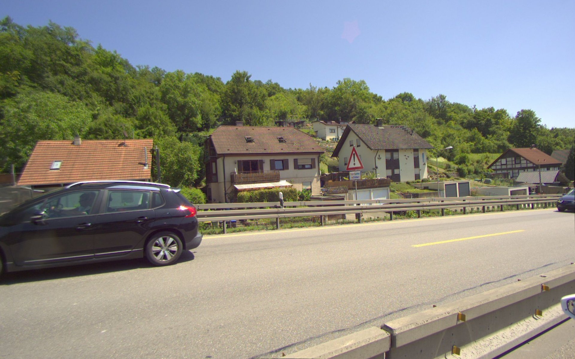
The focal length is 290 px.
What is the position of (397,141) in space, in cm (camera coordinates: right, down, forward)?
(1860, -669, 5092)

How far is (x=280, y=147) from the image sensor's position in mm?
34595

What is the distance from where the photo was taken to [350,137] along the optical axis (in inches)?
2095

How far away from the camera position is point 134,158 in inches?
1200

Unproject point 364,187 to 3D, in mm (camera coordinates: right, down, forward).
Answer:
(9683, 703, 38171)

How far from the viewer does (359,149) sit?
51.1m

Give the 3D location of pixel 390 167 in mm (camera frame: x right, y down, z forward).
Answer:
(17064, -2219, 49971)

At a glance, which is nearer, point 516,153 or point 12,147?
point 12,147

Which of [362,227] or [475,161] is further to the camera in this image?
[475,161]

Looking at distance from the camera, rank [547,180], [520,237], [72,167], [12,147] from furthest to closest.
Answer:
1. [547,180]
2. [12,147]
3. [72,167]
4. [520,237]

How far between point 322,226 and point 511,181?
5592cm

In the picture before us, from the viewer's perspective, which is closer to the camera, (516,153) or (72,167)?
(72,167)

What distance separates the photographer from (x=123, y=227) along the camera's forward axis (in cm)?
505

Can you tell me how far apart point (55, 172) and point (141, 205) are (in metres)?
28.2

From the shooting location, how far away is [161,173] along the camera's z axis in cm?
3177

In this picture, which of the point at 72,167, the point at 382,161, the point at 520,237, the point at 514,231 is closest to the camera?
the point at 520,237

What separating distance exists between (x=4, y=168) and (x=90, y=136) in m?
8.89

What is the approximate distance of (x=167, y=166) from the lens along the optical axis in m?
29.9

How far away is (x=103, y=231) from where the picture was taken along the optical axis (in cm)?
501

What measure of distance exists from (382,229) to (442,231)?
6.22ft

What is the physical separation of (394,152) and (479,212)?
3665cm

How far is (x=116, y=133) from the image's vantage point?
38368 mm

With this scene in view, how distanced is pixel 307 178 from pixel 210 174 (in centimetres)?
1140
